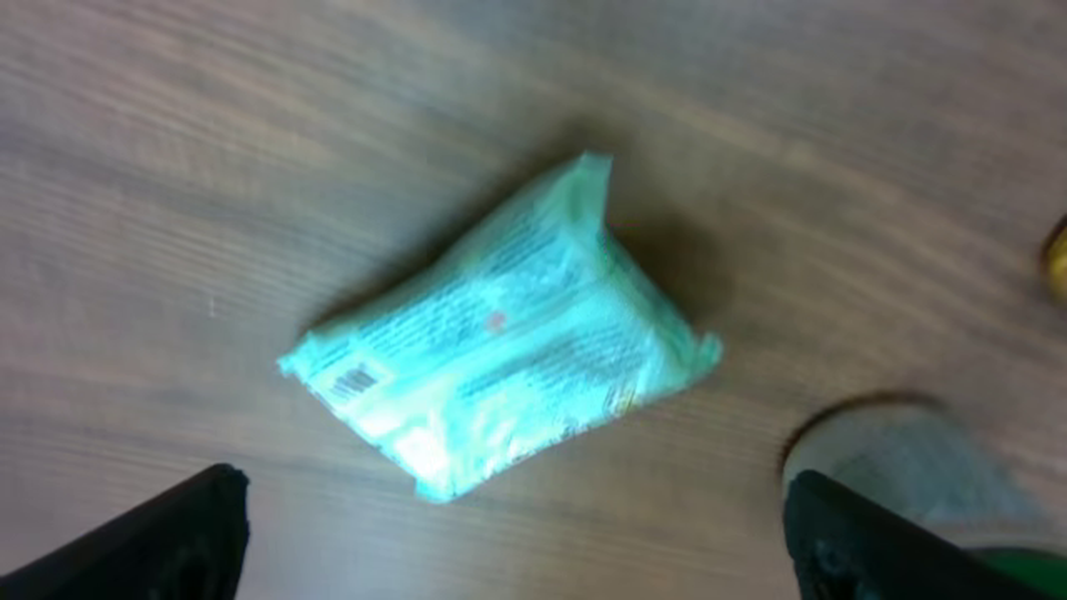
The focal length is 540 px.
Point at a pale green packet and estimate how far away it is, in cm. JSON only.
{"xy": [527, 340], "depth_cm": 15.0}
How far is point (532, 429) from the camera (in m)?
0.165
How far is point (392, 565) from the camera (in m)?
0.257
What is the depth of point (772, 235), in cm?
16.2
